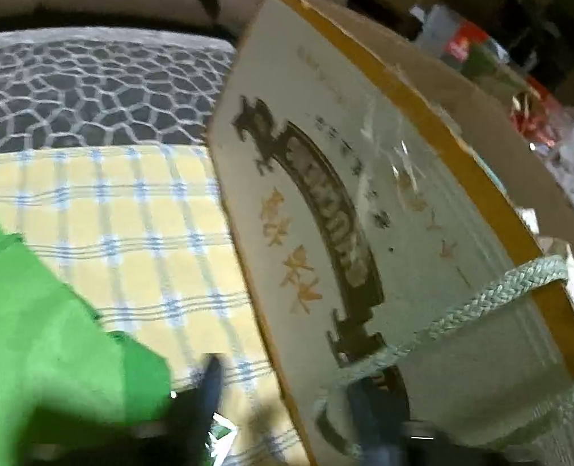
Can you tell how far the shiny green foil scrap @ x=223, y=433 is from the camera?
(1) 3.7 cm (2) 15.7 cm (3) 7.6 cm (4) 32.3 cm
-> (2)
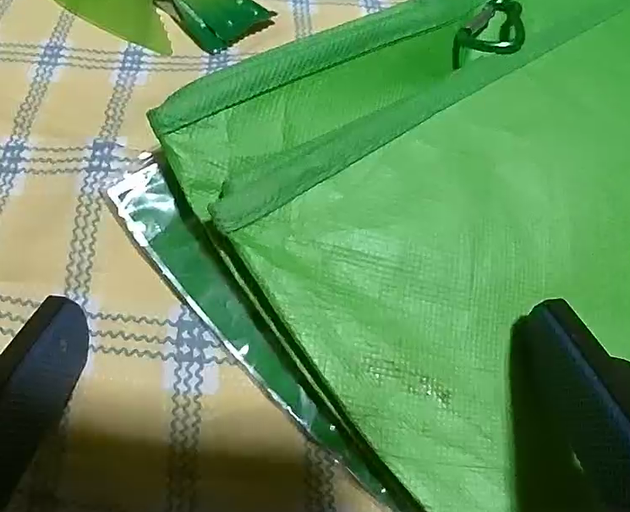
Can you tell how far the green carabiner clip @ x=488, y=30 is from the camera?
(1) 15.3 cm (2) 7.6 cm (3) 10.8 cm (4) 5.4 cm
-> (1)
